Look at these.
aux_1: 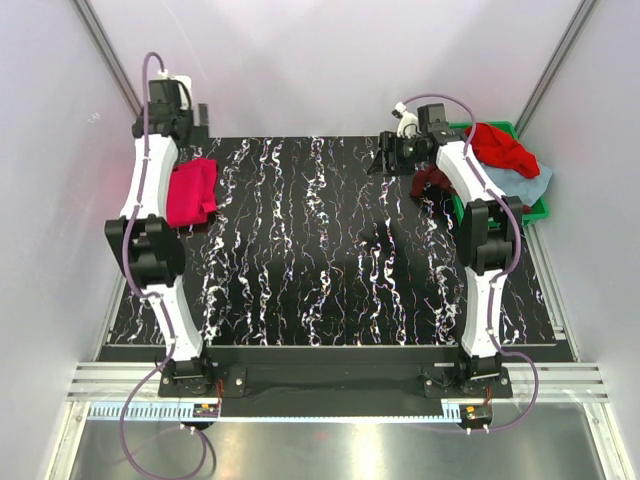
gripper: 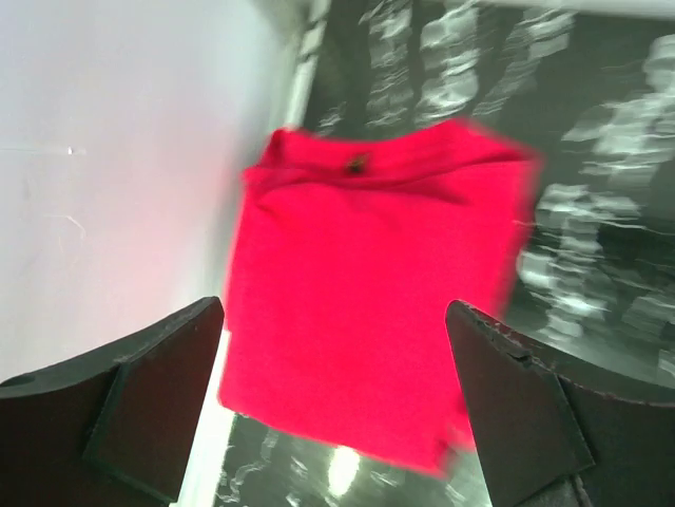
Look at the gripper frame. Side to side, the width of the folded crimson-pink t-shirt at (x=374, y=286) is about 22 cm.
